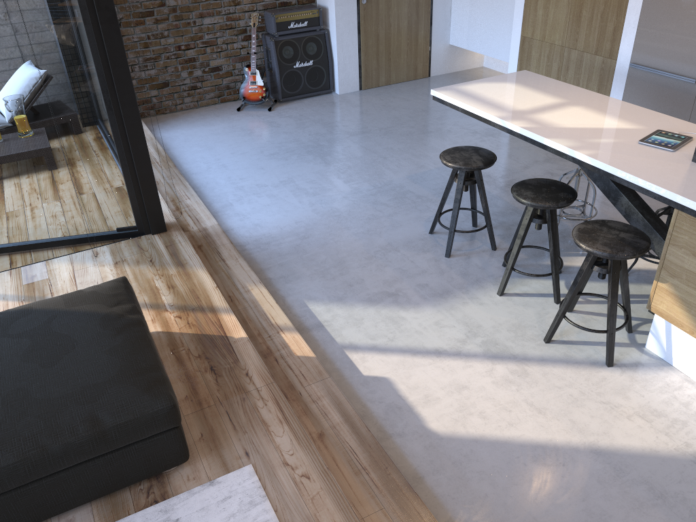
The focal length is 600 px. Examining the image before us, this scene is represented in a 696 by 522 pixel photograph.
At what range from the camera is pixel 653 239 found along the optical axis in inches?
128

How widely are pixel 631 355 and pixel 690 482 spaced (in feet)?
2.55

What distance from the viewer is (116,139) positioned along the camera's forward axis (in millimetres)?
3624

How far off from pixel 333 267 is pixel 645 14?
9.79 ft

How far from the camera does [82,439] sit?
2.08m

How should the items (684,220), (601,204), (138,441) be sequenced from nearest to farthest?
(138,441), (684,220), (601,204)

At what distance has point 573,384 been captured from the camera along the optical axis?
9.68 feet

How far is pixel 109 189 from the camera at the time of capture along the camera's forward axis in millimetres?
3799

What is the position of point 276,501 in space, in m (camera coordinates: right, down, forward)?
(-0.26, 0.85, 2.22)

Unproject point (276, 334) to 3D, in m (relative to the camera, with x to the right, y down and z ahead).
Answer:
(-0.38, 0.34, 3.21)

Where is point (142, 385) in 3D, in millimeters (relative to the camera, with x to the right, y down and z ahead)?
(-768, 429, 2250)

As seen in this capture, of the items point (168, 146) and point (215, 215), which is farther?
point (168, 146)

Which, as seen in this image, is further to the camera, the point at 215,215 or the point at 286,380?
the point at 215,215

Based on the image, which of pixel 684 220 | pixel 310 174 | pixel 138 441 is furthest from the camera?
pixel 310 174

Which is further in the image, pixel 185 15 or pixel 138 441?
pixel 185 15

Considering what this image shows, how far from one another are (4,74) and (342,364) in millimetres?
2457

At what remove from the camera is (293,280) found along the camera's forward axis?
12.5ft

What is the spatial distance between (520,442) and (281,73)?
5.22m

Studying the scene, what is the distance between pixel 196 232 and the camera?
418 centimetres

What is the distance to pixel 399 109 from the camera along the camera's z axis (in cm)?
653

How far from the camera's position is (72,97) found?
347 centimetres

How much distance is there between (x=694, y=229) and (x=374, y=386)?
1610 mm

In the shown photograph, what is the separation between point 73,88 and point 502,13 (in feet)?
15.6
